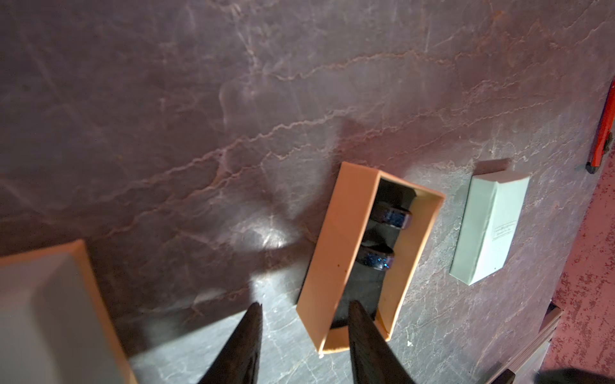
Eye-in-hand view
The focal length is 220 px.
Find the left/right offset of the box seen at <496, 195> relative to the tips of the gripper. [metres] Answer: 0.134 metres to the right.
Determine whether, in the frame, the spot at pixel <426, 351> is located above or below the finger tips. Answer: Below.
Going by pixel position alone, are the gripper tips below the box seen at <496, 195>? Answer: Yes.
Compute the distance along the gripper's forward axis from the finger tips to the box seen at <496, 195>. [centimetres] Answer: Roughly 7.0 centimetres.
